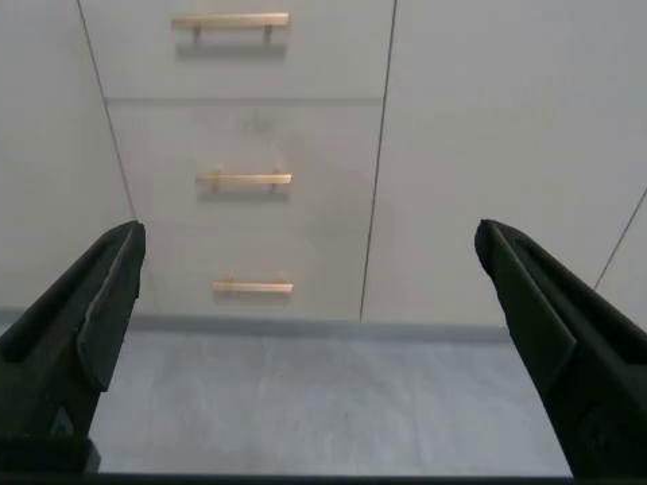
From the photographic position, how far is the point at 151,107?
1.963ft

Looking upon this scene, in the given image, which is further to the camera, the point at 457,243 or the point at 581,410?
the point at 457,243

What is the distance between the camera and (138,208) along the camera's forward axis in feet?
2.310

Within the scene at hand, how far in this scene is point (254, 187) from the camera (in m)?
0.693

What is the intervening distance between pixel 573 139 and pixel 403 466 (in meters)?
0.585

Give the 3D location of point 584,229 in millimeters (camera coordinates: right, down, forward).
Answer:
(438, -22, 781)

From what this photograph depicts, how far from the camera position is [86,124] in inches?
23.94

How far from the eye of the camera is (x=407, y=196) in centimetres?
71.6

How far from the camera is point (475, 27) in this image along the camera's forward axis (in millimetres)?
561

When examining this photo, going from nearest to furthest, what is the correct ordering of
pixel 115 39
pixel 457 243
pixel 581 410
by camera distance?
pixel 581 410 → pixel 115 39 → pixel 457 243

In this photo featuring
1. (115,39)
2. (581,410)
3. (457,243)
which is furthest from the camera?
(457,243)

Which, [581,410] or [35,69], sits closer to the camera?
[581,410]

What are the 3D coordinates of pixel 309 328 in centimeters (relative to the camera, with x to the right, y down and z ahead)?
(-3.4, 18.5, 94.7)

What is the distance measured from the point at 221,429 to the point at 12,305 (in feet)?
1.725

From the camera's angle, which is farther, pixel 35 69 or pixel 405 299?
pixel 405 299

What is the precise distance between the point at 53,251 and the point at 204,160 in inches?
14.41

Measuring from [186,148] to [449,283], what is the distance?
534 mm

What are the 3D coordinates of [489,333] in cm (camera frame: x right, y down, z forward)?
(34.6, 19.1, 95.4)

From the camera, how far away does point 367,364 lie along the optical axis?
2.949 ft

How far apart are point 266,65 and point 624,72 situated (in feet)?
1.563

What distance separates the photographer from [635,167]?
70.9cm

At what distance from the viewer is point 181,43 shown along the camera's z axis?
1.796 ft

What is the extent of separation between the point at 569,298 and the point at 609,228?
804 millimetres
